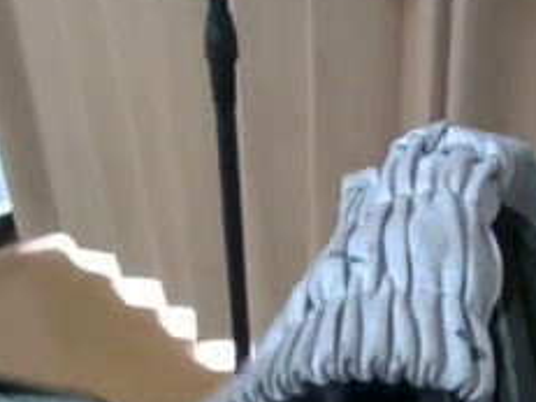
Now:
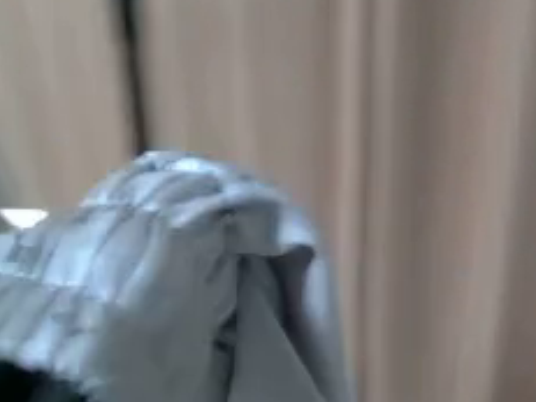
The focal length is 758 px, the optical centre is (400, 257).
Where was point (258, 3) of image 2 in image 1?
[332, 65]
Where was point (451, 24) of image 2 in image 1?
[518, 84]
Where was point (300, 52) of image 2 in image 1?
[371, 110]
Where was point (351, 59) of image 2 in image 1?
[420, 116]
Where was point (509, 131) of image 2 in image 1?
out of view
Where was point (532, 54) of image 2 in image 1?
out of view
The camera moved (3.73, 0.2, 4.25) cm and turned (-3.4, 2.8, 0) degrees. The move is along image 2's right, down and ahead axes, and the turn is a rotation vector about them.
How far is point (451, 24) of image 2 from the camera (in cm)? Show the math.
Match in image 1: (518, 84)
Lens distortion: small
With the camera's turn undone = (518, 84) rotated by (3.4, -2.8, 0) degrees = (482, 37)
Shift in x = 482 − 451 = 31 px
Pixels from centre = 482 − 400 = 82 px
Depth = (focal length × move right − pixels from centre × move ahead) ÷ shift = (758 × 3.73 − 82 × 4.25) ÷ 31 = (2827.34 − 348.5) ÷ 31 = 2478.84 ÷ 31 = 80.0 cm
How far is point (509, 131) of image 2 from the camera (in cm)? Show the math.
Match in image 1: out of view, so can't triangulate
Depth ≈ 82.2 cm
